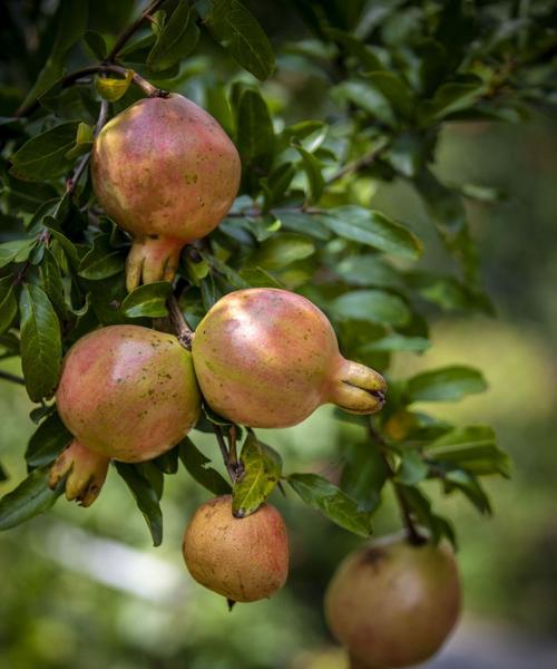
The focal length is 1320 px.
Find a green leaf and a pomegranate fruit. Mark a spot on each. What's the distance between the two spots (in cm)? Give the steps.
Green leaf: at (39, 342), depth ~ 70.5 cm
Pomegranate fruit: at (163, 181), depth ~ 69.3 cm
Gap in the image plane ~ 10.8 cm
Depth gap = 70.5 - 69.3 = 1.2 cm
Distance = sqrt(gap in the image plane**2 + depth gap**2) = sqrt(10.8**2 + 1.2**2) = 10.9 cm
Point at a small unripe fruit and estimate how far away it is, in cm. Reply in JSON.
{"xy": [276, 361], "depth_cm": 67.5}
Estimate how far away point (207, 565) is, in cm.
69.7
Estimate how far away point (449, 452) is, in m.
0.967
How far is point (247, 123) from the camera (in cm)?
88.3
